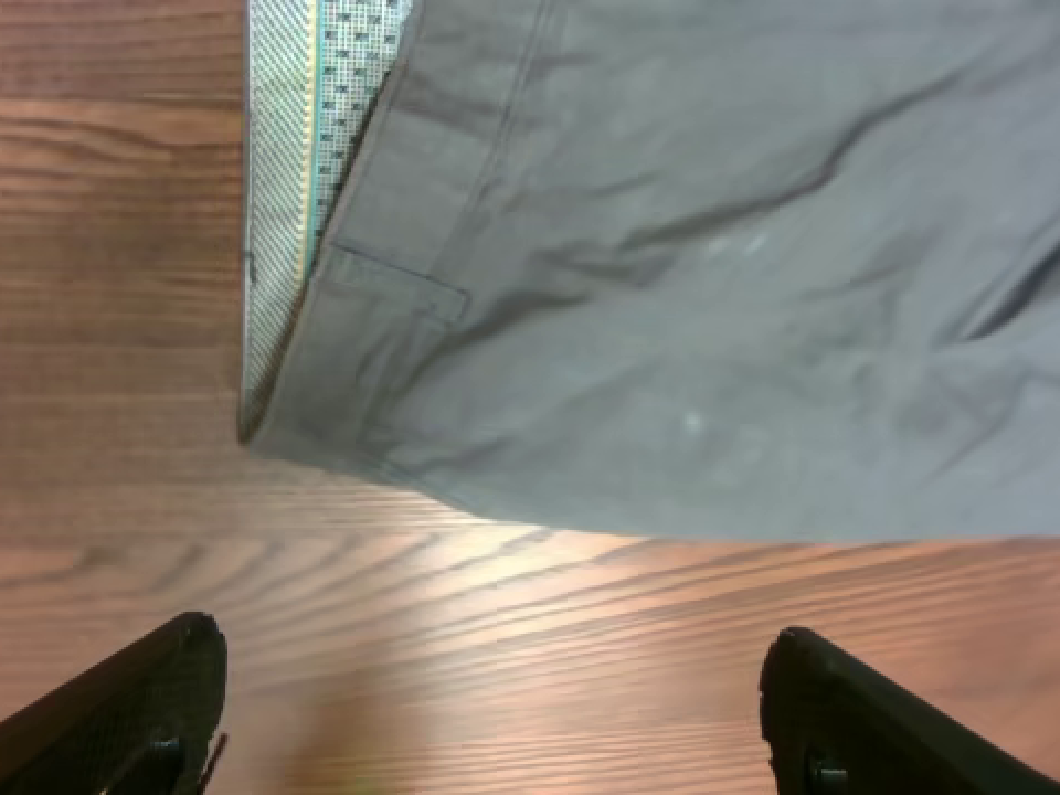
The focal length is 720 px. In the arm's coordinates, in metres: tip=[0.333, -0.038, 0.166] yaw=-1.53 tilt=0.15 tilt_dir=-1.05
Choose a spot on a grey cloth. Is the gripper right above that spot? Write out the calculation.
Grey cloth: pixel (758, 279)
Going straight down, the gripper lands at: (433, 307)
Gap right in the image ≈ 0.121 m
Gap up in the image ≈ 0.008 m
Image right, in the arm's axes = (cos(yaw), sin(yaw)) = (cos(-1.53), sin(-1.53)) = (0.041, -0.999)
Image up, in the arm's axes = (-sin(yaw), cos(yaw)) = (0.999, 0.041)
Move = gap right × image right + gap up × image up = 0.121 × (0.041, -0.999) + 0.008 × (0.999, 0.041) = (0.013, -0.121) m
New position = tip + move = (0.333, -0.038) + (0.013, -0.121) = (0.346, -0.159) m
Distance to move = √(0.013² + (-0.121)²) = 0.122 m
Lined up (within 0.02 m)? 0.122 ≥ 0.02, so no
